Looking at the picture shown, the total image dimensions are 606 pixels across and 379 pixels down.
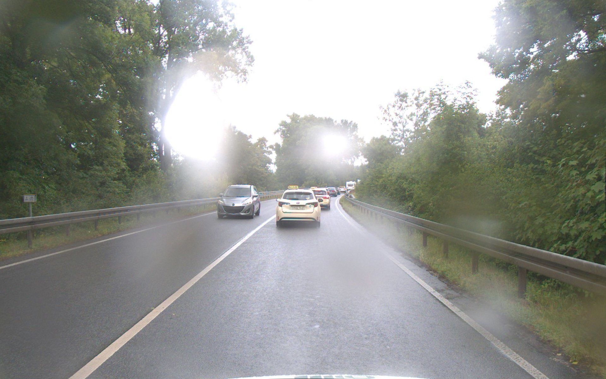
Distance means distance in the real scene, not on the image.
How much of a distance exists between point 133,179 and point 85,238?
46.7ft

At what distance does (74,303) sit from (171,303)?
1282mm

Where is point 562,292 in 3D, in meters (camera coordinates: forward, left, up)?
(8.01, -3.99, -1.58)

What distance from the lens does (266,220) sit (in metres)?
24.0

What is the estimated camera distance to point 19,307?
6.57 meters

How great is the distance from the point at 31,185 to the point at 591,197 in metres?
15.5

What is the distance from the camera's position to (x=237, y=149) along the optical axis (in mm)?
59052

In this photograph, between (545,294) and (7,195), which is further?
(7,195)

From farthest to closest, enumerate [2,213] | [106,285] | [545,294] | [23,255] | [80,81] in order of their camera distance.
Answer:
[80,81] → [2,213] → [23,255] → [106,285] → [545,294]

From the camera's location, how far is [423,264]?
10.5 m

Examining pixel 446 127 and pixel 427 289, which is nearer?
pixel 427 289

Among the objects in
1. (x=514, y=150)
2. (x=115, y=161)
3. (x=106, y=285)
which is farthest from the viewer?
(x=115, y=161)

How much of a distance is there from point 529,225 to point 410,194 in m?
14.0

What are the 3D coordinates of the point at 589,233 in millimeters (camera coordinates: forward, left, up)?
(7286, -4031, -647)

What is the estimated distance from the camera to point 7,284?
8066mm

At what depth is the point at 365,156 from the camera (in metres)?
60.8

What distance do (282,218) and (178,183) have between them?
58.2 feet

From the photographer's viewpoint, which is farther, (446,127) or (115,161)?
(115,161)

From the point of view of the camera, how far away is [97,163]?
91.8 ft

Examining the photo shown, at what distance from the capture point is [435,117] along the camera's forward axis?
1853 cm

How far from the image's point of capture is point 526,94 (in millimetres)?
12153

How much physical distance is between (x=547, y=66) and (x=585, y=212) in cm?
442

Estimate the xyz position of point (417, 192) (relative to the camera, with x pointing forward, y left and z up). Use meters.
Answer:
(19.03, -4.10, -0.21)
